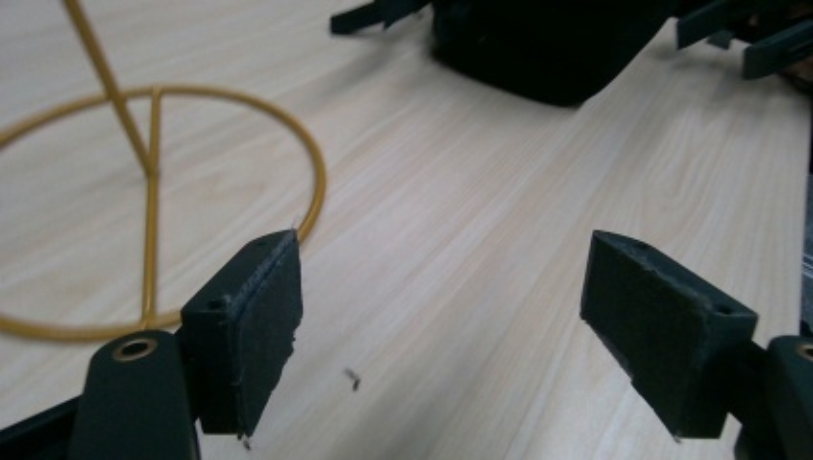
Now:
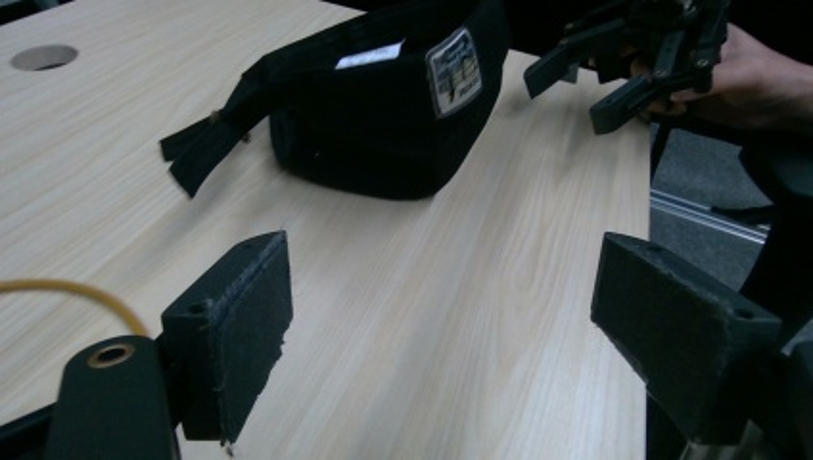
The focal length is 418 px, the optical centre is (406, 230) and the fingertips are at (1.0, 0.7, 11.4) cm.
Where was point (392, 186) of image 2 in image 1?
[542, 88]
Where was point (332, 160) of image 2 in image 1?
[492, 50]
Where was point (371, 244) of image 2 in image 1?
[517, 131]
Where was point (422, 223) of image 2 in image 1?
[567, 125]
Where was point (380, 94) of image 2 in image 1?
out of view
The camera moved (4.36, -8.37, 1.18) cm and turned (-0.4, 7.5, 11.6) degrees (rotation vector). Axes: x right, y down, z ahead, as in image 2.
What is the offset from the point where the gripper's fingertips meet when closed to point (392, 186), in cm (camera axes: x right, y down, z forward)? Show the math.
In image 1: (542, 88)
Lens distortion: small
With the camera's turn undone = (542, 88) rotated by (0.4, -7.5, -11.6) degrees = (454, 70)
Shift in y = 70 - 186 = -116 px
Pixels from centre = 70 - 230 = -160 px
Depth = (focal length × move down - pixels from centre × move ahead) / shift = (418 × (-8.37) - (-160) × 1.18) / (-116) = (-3498.66 - (-188.8)) / (-116) = -3309.86 / (-116) = 28.5 cm
Right of the camera = (x - centre x) × depth / focal length = (392 - 406) × 28.5 / 418 = -1.0 cm
Down from the camera = (y - centre y) × depth / focal length = (186 - 230) × 28.5 / 418 = -3.0 cm
Offset = (right, down, depth) - fingertips = (-1.0, -3.0, 28.5) - (1.0, 0.7, 11.4) = (-2.0, -3.7, 17.1) cm
Between the fingers? no
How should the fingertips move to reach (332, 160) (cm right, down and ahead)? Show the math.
In image 1: (492, 50)
Lens distortion: small
With the camera's turn undone = (492, 50) rotated by (0.4, -7.5, -11.6) degrees = (399, 41)
Shift in y = 41 - 160 = -119 px
Pixels from centre = 41 - 230 = -189 px
Depth = (focal length × move down - pixels from centre × move ahead) / shift = (418 × (-8.37) - (-189) × 1.18) / (-119) = (-3498.66 - (-223.02)) / (-119) = -3275.64 / (-119) = 27.5 cm
Right of the camera = (x - centre x) × depth / focal length = (332 - 406) × 27.5 / 418 = -4.9 cm
Down from the camera = (y - centre y) × depth / focal length = (160 - 230) × 27.5 / 418 = -4.6 cm
Offset = (right, down, depth) - fingertips = (-4.9, -4.6, 27.5) - (1.0, 0.7, 11.4) = (-5.9, -5.3, 16.1) cm
Between the fingers? no
